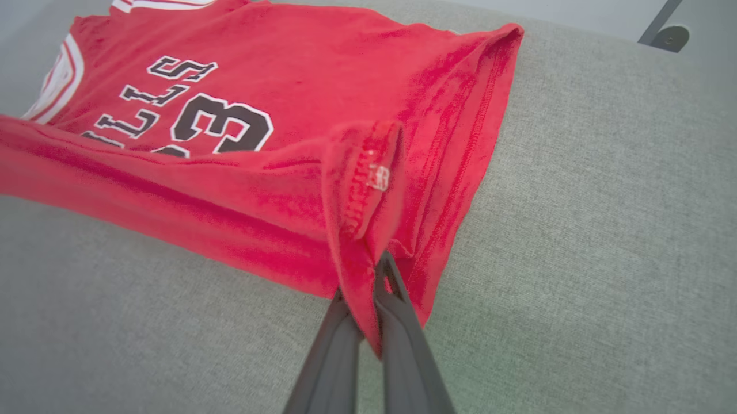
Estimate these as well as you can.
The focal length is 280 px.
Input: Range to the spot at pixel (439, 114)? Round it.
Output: 0.19 metres
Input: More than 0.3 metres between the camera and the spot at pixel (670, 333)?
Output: No
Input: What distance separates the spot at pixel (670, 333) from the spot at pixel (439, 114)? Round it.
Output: 0.18 metres
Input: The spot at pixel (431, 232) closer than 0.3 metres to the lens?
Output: Yes
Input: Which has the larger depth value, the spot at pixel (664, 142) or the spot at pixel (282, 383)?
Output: The spot at pixel (664, 142)
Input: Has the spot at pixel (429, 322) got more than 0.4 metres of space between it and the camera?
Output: No
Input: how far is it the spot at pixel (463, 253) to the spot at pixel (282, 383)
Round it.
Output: 0.12 metres
